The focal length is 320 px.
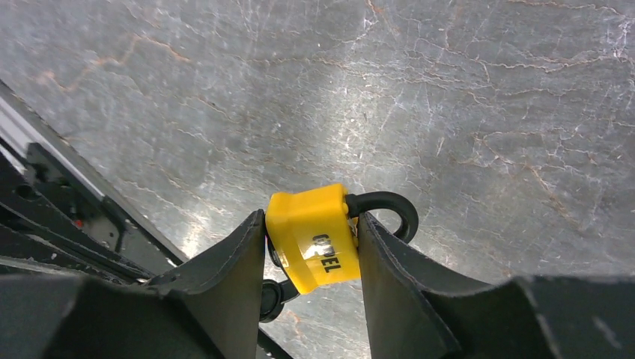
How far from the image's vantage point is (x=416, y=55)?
217 millimetres

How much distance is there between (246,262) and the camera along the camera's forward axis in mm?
99

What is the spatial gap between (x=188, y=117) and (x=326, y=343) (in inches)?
9.71

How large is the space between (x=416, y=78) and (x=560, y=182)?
110mm

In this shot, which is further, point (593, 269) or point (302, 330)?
point (302, 330)

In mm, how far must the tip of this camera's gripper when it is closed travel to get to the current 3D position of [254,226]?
36

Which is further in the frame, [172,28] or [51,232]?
[172,28]

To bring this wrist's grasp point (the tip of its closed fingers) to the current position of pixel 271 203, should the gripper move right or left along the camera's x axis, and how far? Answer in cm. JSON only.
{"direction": "left", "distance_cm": 1.9}

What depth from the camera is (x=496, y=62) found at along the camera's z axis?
198mm

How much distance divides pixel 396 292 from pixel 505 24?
0.19m

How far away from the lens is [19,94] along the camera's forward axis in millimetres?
435

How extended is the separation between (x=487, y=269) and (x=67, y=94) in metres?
0.48

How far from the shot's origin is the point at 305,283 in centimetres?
15.0

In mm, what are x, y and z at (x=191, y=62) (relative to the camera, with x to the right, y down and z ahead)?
(-116, -110, 300)

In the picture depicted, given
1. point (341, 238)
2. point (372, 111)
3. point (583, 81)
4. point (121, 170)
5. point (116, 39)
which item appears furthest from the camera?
point (121, 170)

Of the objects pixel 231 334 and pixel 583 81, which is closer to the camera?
pixel 231 334

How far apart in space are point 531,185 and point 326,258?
0.479 ft

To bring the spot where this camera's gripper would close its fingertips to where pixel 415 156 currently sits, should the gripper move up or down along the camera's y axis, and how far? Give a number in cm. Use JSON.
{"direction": "up", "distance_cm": 3.4}

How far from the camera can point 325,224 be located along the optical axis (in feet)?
0.44

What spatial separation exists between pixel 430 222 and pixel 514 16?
0.456ft

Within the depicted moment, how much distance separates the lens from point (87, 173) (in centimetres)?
39.9

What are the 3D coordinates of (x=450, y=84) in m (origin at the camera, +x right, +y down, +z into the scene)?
(0.088, -0.063, 0.211)

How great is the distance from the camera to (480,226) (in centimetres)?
21.7

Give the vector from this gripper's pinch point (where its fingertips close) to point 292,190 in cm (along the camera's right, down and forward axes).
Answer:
(-1.9, -0.9, 12.6)

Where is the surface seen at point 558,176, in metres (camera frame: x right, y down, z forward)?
(0.147, -0.002, 0.194)

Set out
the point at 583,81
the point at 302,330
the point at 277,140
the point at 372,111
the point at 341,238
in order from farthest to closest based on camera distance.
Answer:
the point at 302,330, the point at 277,140, the point at 372,111, the point at 583,81, the point at 341,238

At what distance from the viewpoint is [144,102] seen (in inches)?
13.17
